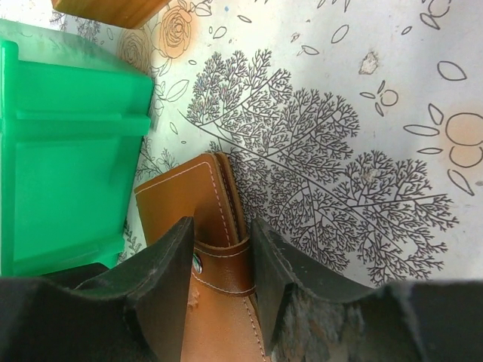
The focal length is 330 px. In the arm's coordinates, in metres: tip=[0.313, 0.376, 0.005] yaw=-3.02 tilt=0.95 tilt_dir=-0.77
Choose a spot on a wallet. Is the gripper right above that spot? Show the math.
Wallet: at (192, 191)
Spot straight below the gripper: (223, 224)
Offset right in the picture ~ -0.015 m
Offset up in the picture ~ 0.014 m
Picture right, in the arm's axes = (cos(yaw), sin(yaw)) = (cos(-3.02), sin(-3.02)) = (-0.993, -0.121)
Picture up, in the arm's axes = (-sin(yaw), cos(yaw)) = (0.121, -0.993)
Move = offset right * picture right + offset up * picture up = -0.015 * (-0.993, -0.121) + 0.014 * (0.121, -0.993) = (0.017, -0.012) m
New position = tip + move = (0.313, 0.376) + (0.017, -0.012) = (0.330, 0.364) m
Distance to move = sqrt(0.017**2 + (-0.012)**2) = 0.021 m
Lined up (within 0.02 m)? 0.021 >= 0.02, so no
